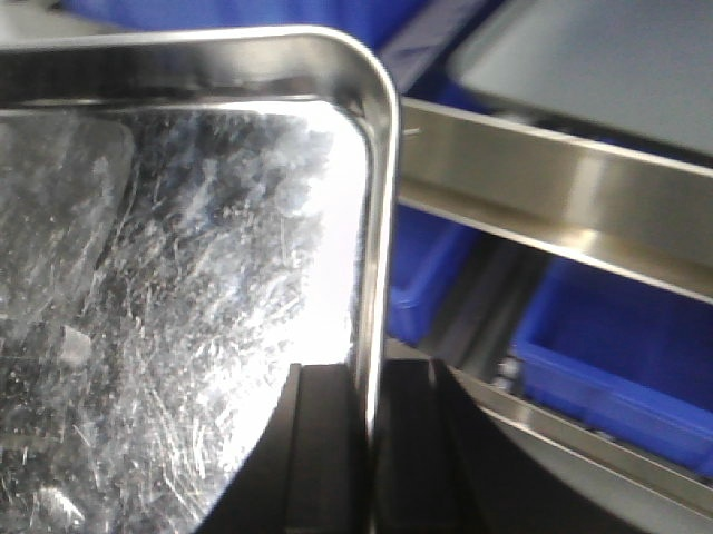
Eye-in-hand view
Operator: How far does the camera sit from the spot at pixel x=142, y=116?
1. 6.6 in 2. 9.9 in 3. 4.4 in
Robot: 1
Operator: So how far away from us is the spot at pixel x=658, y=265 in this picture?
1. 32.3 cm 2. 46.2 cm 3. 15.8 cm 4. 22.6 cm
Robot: 1
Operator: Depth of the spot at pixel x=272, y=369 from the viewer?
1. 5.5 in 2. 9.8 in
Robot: 1
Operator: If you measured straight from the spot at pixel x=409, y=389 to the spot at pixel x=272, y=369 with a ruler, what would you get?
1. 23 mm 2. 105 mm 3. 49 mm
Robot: 3
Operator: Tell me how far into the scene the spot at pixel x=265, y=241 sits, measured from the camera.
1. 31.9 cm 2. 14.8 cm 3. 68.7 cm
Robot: 2
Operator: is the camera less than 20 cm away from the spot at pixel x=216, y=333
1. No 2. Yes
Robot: 2
